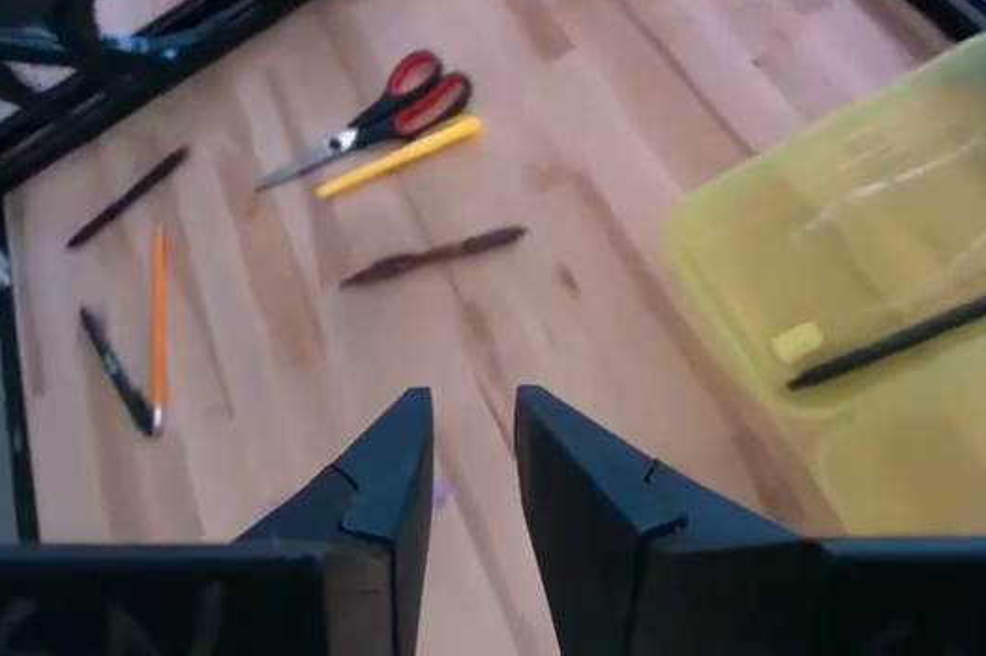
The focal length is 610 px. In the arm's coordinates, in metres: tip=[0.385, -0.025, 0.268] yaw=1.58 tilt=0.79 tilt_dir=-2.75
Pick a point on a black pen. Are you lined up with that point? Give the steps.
Black pen: pixel (906, 334)
Spot straight below the gripper: (616, 507)
Offset right in the image ≈ 0.161 m
Offset up in the image ≈ 0.088 m
Image right, in the arm's axes = (cos(yaw), sin(yaw)) = (cos(1.58), sin(1.58)) = (-0.009, 1.000)
Image up, in the arm's axes = (-sin(yaw), cos(yaw)) = (-1.000, -0.009)
Move = offset right · image right + offset up · image up = 0.161 · (-0.009, 1.000) + 0.088 · (-1.000, -0.009) = (-0.089, 0.160) m
Goal = tip + move = (0.385, -0.025) + (-0.089, 0.160) = (0.296, 0.135) m
Length of the move = √((-0.089)² + 0.160²) = 0.183 m
Lined up (within 0.02 m)? 0.183 ≥ 0.02, so no
